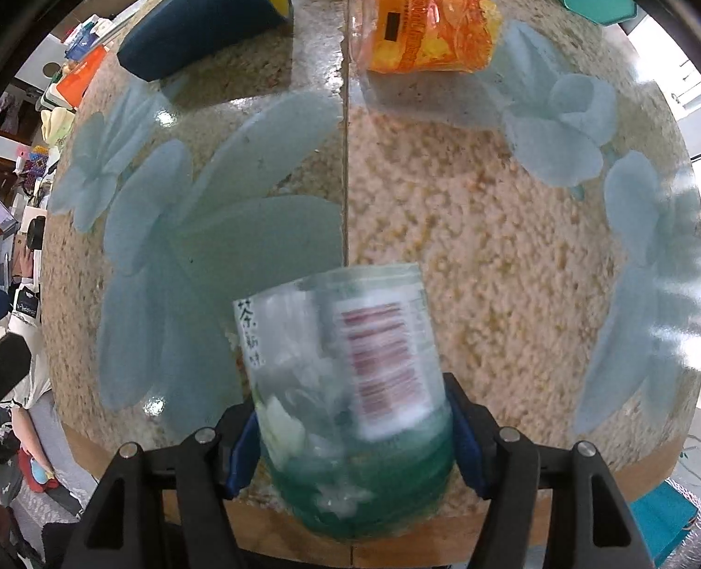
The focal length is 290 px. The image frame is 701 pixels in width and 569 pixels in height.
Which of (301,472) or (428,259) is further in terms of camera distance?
(428,259)

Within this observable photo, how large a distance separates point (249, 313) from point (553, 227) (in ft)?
0.45

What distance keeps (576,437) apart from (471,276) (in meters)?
0.12

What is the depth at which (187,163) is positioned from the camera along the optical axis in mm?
134

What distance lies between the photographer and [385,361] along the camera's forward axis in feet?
0.21

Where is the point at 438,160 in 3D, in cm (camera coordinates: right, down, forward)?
(4.0, -5.8, 11.9)

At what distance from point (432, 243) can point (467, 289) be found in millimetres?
25

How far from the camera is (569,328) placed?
11.0cm

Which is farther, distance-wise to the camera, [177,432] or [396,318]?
[177,432]

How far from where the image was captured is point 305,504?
0.186ft

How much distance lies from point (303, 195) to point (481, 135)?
0.09 meters

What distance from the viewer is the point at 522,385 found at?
112 mm

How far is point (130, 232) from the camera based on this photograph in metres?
0.14

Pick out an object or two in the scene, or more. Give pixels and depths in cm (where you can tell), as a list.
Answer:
- clear plastic cup [346,383]
- table [471,266]: 11.6 cm

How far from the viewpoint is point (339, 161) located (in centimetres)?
12.4

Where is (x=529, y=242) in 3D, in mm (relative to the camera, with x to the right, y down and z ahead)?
(83, -21, 113)

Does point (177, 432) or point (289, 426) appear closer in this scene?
point (289, 426)

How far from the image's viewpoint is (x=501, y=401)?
113 mm
